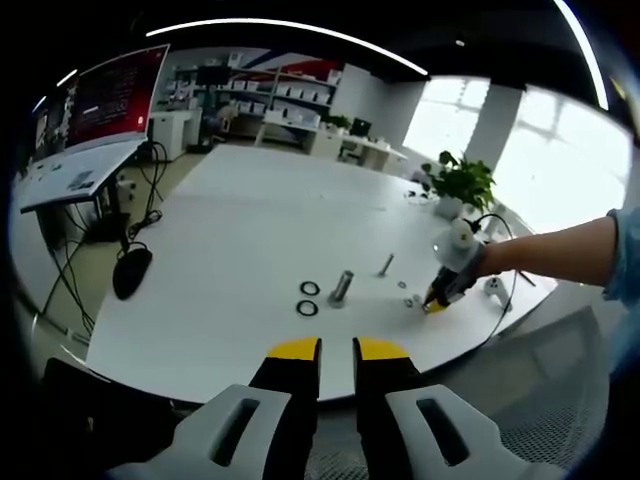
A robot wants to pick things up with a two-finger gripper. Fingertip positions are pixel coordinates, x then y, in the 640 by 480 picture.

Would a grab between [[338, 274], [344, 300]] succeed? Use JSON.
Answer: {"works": true}

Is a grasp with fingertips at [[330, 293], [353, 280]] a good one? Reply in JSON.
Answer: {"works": true}

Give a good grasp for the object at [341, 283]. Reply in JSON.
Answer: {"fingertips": [[334, 281], [351, 292]]}

